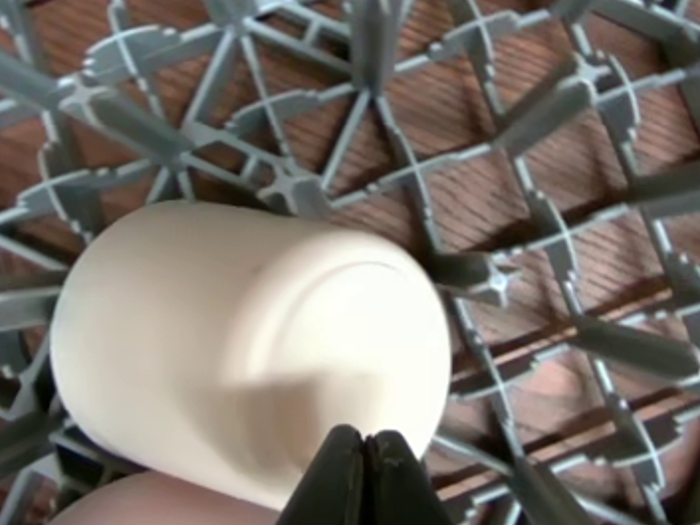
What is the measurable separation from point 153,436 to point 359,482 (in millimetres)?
82

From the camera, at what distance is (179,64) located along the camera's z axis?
0.232 metres

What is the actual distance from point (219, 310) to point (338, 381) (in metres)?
0.029

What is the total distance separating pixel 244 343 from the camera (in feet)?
0.431

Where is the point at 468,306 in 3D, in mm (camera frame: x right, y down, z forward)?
(43, 16, 234)

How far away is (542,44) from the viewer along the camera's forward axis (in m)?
0.235

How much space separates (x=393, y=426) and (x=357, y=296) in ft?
0.097

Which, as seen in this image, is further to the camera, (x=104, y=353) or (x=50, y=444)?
(x=50, y=444)

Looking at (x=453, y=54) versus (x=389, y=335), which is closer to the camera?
(x=389, y=335)

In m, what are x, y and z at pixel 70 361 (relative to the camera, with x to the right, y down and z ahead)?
(-0.069, 0.024, 0.162)

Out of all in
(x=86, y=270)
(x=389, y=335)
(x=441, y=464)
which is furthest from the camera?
(x=441, y=464)

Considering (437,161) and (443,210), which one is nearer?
(437,161)

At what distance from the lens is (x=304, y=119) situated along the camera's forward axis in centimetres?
23.1

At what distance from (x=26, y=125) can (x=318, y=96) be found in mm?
109

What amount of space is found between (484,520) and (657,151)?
14.8 cm

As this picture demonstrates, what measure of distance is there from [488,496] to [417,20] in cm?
17.1

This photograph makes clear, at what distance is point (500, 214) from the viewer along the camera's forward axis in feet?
0.772

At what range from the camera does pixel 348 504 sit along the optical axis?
0.235 ft

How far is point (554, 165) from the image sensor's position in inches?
9.25

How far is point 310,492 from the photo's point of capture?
73 mm

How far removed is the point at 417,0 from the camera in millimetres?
234

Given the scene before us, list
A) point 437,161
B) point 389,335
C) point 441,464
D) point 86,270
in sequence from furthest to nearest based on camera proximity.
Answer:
point 441,464
point 437,161
point 86,270
point 389,335

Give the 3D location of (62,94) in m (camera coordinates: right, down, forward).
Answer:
(-0.101, -0.059, 0.225)
